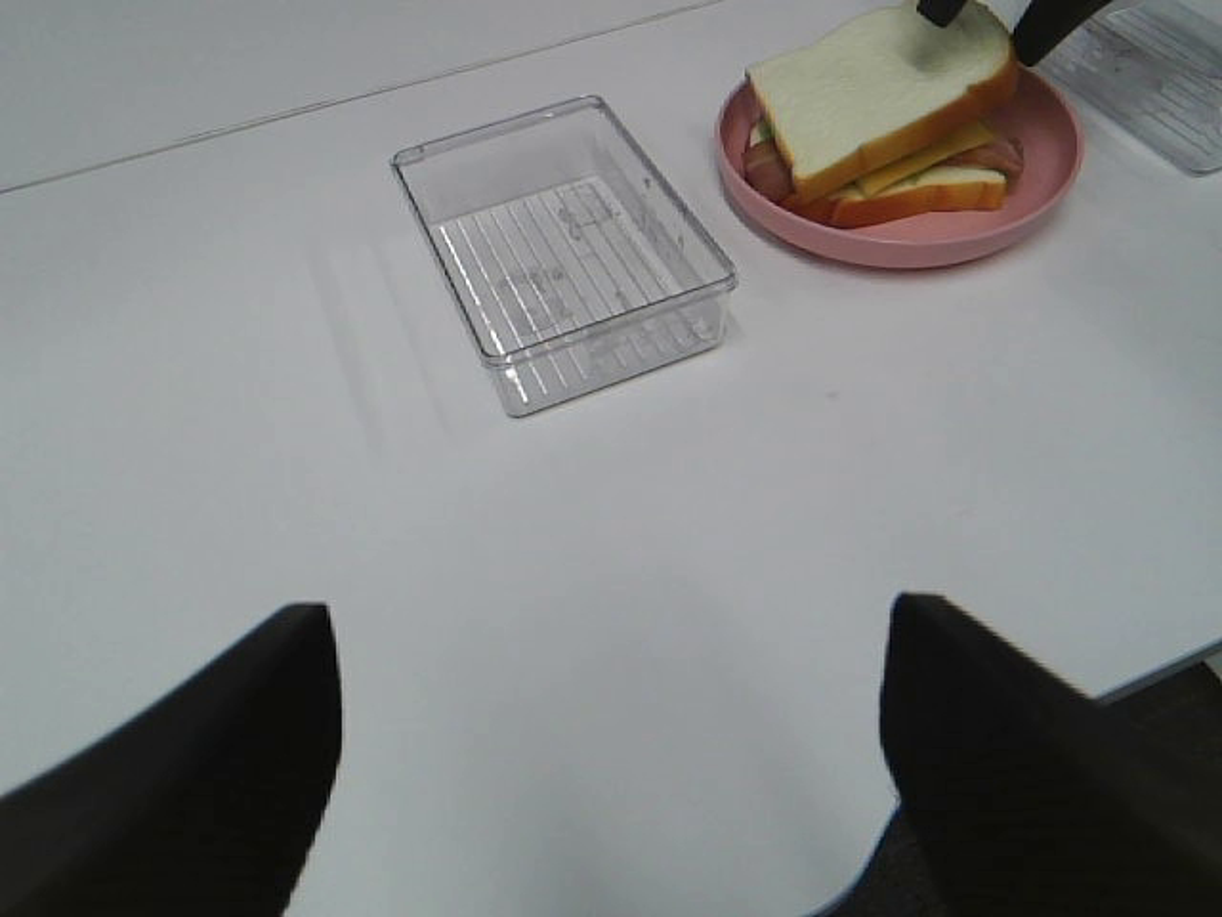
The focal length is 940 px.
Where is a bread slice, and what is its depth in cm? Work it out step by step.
Position in the image: (944, 186)
Opposite edges: (795, 209), (1005, 182)
Size in pixels = sqrt((1005 - 795)^2 + (209 - 182)^2) = 212 px
True size ≈ 11.8 cm
Distance = focal length * true size / size in pixels = 940 * 11.8 / 212 = 52.3 cm
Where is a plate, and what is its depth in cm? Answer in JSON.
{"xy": [930, 239], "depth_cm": 53.2}
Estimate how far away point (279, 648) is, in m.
0.10
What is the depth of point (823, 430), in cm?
45.7
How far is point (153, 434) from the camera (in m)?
0.48
